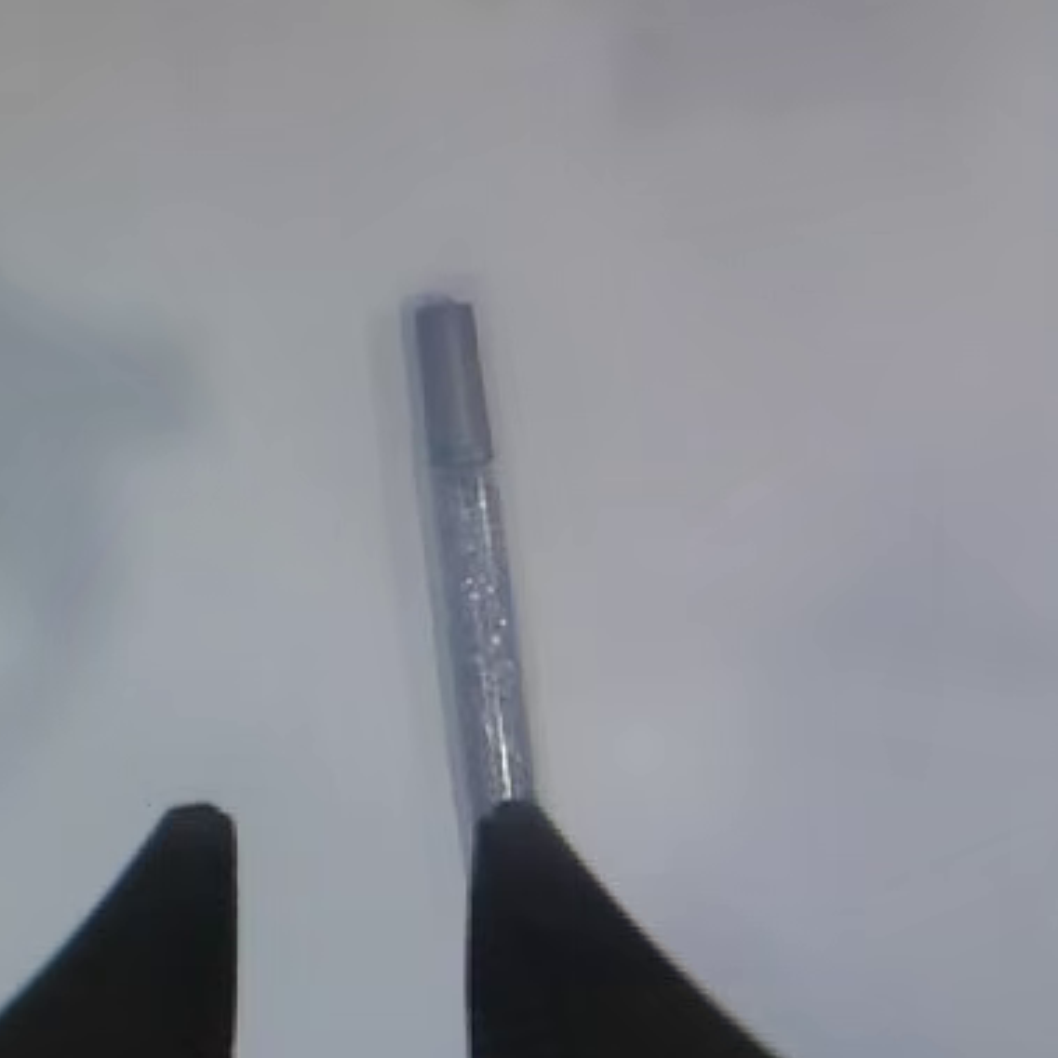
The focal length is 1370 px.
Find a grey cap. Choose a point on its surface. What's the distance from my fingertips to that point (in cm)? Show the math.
Where the fingertips would meet: at (356, 898), depth ≈ 12.0 cm
Grey cap: at (456, 422), depth ≈ 27.3 cm
Forward = object depth - fingertip depth = 27.3 - 12.0 = 15.3 cm
Right of the fingertips ≈ 2.3 cm
Down from the fingertips ≈ -5.4 cm
Distance = √(forward² + right² + down²) = √(15.3² + 2.3² + (-5.4)²) = 16.4 cm
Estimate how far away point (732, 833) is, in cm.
29.6
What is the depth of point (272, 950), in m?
0.288
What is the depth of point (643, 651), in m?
0.291
